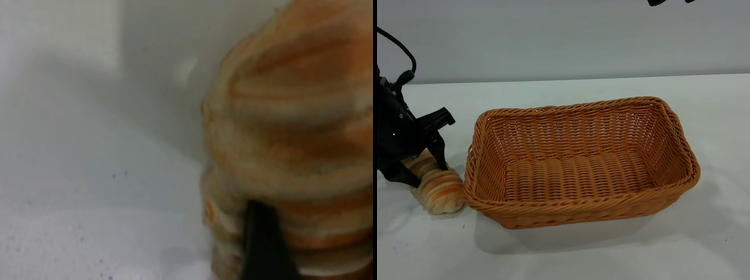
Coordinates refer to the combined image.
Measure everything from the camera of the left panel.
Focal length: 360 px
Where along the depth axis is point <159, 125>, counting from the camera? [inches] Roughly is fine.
Roughly 5 in from the viewpoint.

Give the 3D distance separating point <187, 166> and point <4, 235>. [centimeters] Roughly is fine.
My estimate is 6 cm.

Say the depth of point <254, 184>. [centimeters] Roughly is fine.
Close to 11 cm.

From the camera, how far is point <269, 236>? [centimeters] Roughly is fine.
Point <269, 236> sits about 10 cm away.

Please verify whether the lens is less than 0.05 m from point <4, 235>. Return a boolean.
false

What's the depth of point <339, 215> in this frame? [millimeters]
It's roughly 111 mm from the lens.

